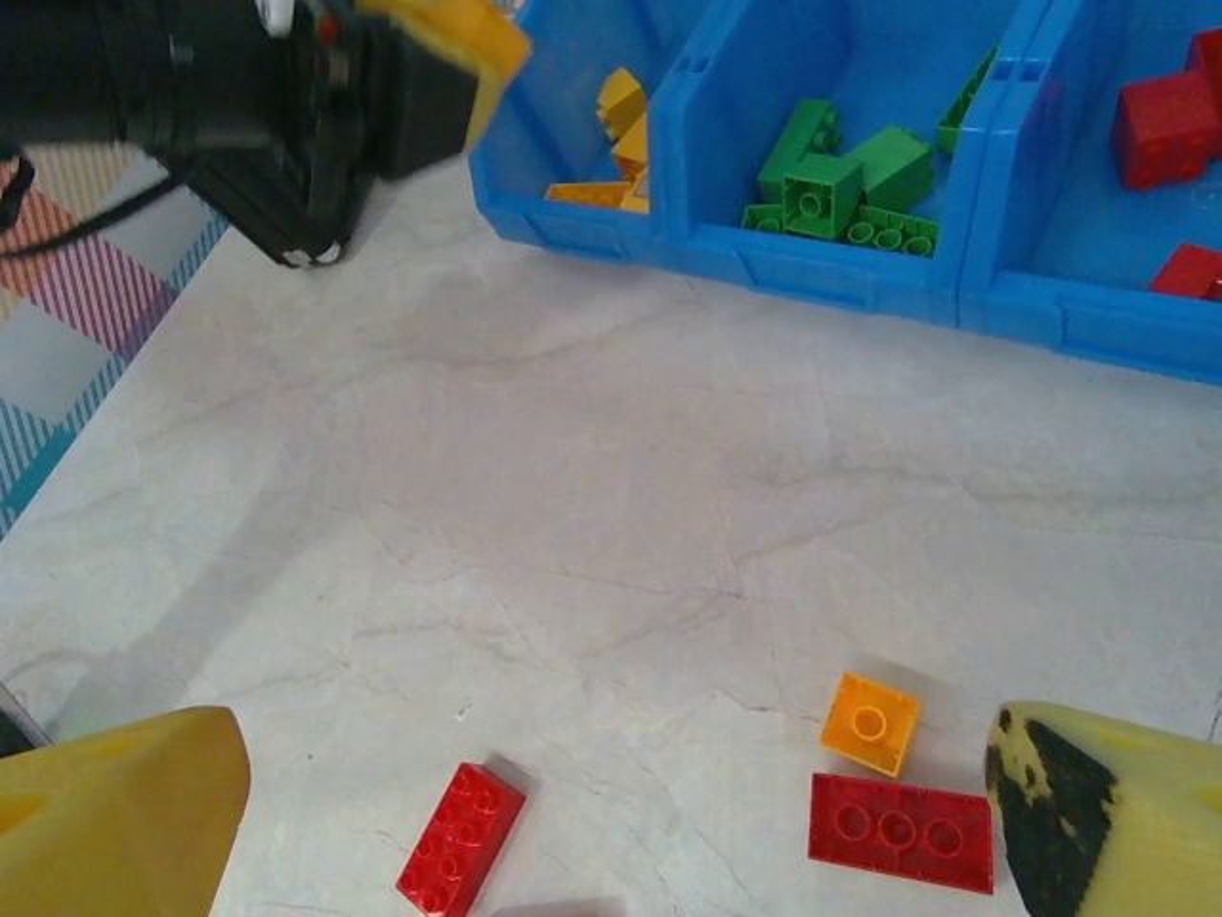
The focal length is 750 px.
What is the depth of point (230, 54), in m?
0.25
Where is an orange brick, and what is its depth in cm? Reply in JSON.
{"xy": [871, 721], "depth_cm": 30.1}
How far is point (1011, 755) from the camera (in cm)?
8.8
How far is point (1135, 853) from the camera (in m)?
0.07
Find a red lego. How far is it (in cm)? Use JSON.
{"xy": [930, 835], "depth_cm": 27.5}
